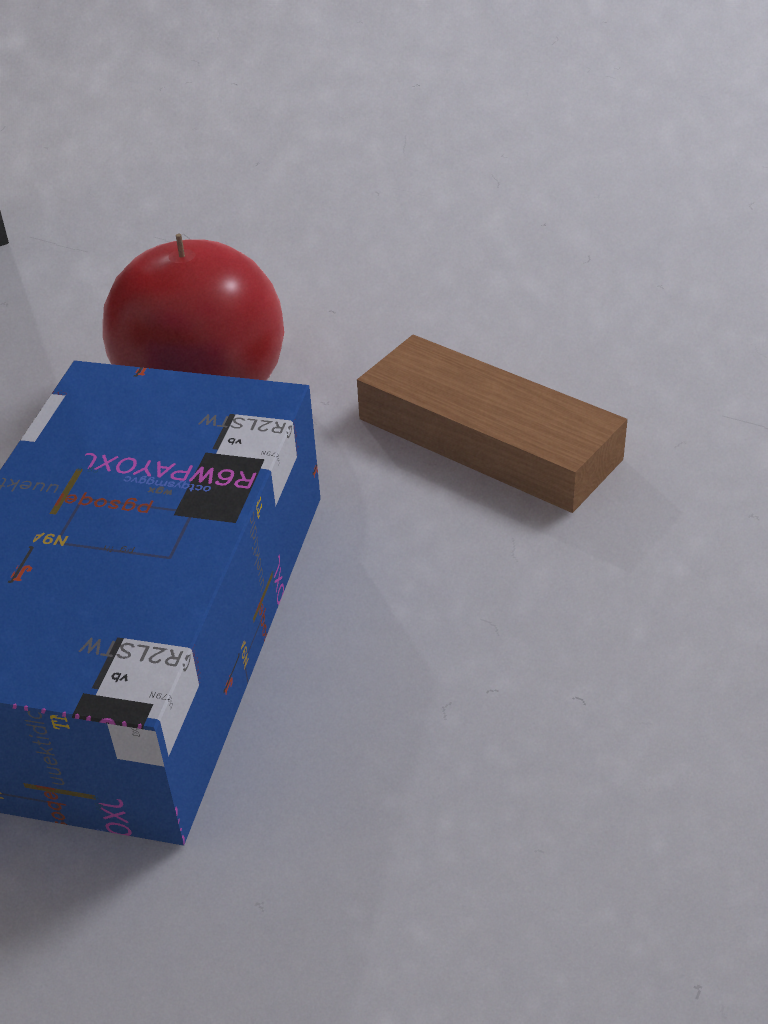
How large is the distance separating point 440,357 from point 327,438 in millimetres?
63

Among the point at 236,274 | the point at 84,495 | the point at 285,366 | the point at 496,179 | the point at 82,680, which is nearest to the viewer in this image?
the point at 82,680

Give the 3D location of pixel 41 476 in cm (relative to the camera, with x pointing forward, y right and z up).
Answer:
(48.6, -12.5, 1.3)

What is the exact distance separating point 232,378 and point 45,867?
199 millimetres

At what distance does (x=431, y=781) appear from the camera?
45.3 centimetres

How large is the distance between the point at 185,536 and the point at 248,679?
6.3 cm

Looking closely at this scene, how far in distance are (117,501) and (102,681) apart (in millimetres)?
85

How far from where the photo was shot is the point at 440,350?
1.973 feet

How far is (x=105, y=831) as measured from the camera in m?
0.44

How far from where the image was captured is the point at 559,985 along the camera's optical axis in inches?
15.59

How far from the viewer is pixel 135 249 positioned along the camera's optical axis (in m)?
0.72

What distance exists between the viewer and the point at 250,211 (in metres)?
0.75

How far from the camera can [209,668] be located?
0.44 metres

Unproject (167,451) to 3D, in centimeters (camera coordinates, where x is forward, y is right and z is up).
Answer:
(49.4, -8.0, 2.2)

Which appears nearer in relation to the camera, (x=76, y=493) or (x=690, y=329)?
(x=76, y=493)

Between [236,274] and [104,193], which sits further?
[104,193]

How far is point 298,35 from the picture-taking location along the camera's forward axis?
3.040ft
